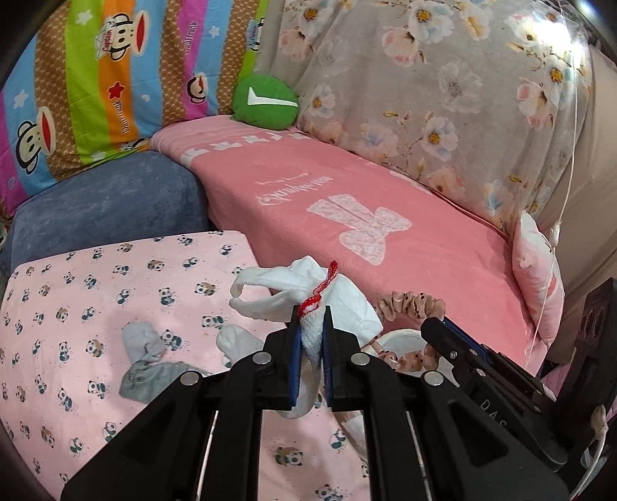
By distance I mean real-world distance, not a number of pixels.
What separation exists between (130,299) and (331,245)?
1.298 feet

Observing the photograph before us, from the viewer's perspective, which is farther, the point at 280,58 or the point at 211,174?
the point at 280,58

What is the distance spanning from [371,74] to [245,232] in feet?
2.71

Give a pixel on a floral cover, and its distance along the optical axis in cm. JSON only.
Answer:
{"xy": [442, 96], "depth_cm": 66.0}

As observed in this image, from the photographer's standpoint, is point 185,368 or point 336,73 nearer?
point 185,368

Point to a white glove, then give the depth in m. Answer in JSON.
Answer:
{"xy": [304, 292], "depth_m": 0.123}

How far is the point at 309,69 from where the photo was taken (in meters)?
0.91

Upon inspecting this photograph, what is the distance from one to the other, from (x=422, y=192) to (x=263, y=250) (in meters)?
0.66

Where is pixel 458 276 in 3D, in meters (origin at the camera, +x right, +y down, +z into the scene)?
(0.356, 0.060, 0.507)

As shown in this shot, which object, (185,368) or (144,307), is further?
(144,307)

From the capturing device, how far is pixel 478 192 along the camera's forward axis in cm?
76.6

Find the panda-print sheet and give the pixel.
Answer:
[96,288]

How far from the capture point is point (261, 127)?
1.04m

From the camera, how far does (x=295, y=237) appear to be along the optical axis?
1.635ft

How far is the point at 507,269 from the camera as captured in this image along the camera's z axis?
23.48 inches

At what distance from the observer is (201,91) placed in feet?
2.58

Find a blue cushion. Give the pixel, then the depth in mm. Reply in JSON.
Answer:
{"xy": [115, 200], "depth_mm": 489}

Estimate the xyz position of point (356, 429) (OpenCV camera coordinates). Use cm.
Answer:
(5.6, 23.0, 24.3)

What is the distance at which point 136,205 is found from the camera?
0.53 metres

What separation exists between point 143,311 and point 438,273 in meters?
0.60

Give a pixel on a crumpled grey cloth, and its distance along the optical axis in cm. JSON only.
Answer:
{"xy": [149, 366], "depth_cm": 23.3}

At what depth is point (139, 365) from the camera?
0.22 m
